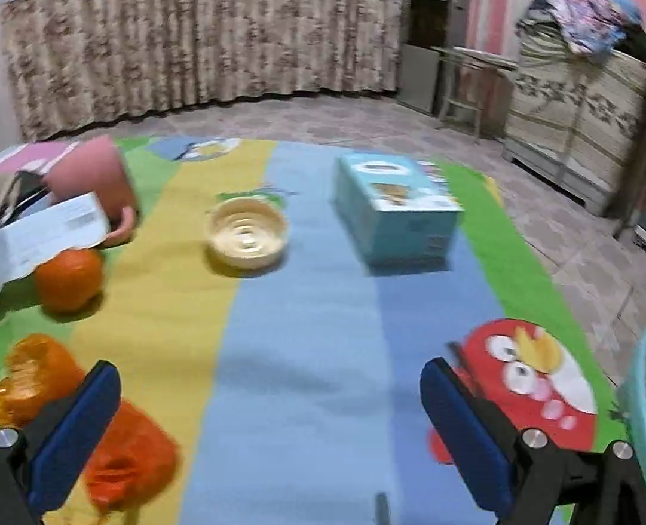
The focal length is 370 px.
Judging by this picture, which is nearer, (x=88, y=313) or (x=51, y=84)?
(x=88, y=313)

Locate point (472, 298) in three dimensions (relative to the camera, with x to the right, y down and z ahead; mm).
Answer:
(111, 27, 255)

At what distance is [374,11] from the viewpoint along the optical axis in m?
2.305

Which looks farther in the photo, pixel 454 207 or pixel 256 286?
pixel 454 207

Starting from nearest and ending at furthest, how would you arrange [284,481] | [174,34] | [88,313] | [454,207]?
[284,481], [88,313], [454,207], [174,34]

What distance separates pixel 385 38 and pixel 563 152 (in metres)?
1.656

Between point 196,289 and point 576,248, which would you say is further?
point 576,248

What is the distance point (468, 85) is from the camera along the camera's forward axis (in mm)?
2253

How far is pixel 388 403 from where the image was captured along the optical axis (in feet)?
0.602

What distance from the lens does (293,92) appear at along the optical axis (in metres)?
2.608

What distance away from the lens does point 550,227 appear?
4.573ft

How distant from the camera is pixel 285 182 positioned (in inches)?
14.25

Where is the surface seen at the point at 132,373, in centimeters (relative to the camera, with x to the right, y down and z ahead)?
(-10.2, 6.2, 17.6)

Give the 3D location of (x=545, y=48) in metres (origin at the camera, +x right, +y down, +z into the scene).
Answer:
(1.243, -1.107, 1.455)

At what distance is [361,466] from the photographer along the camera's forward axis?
6.03 inches

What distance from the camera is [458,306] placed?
0.247m

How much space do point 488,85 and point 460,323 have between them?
2.512m

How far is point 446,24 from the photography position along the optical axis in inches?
83.37

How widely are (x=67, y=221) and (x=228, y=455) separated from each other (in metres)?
0.199

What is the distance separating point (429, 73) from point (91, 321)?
278.6cm

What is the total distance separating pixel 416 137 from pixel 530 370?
206.1 cm

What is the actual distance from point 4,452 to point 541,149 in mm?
2230

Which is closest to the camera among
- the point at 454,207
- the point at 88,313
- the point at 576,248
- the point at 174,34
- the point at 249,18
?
the point at 88,313
